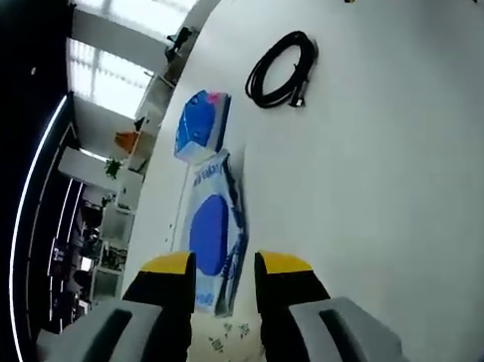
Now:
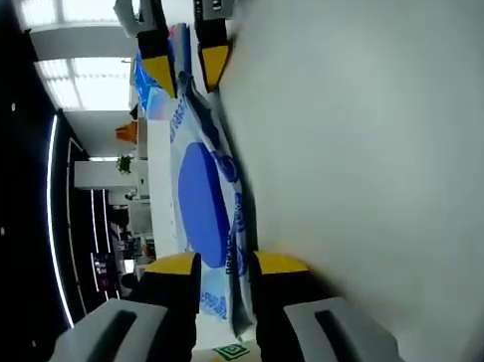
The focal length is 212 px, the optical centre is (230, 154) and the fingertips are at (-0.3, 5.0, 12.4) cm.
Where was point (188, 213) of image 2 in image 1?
[196, 245]
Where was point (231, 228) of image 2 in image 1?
[229, 252]
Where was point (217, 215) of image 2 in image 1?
[221, 246]
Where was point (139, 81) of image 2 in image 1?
[185, 131]
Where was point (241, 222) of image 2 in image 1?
[239, 248]
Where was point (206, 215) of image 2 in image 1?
[212, 246]
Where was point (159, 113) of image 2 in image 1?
[187, 156]
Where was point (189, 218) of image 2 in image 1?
[196, 247]
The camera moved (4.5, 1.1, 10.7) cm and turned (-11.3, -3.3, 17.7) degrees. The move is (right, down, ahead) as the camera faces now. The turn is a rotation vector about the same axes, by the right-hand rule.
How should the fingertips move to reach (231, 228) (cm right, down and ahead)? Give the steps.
Same point in image 1: (229, 252)
Lens distortion: too large to triangulate
Depth by eye ≈ 14.0 cm
Right of the camera ≈ 0.1 cm
Down from the camera ≈ 5.1 cm
Offset = (right, down, depth) − fingertips = (0.1, 5.1, 14.0) − (-0.3, 5.0, 12.4) = (0.4, 0.1, 1.6) cm
Between the fingers? no
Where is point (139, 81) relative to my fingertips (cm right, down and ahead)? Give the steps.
Same point in image 1: (185, 131)
Lens distortion: too large to triangulate
Depth by eye ≈ 27.4 cm
Right of the camera ≈ -13.2 cm
Down from the camera ≈ -10.7 cm
Offset = (right, down, depth) − fingertips = (-13.2, -10.7, 27.4) − (-0.3, 5.0, 12.4) = (-12.9, -15.7, 15.0) cm
Between the fingers? no
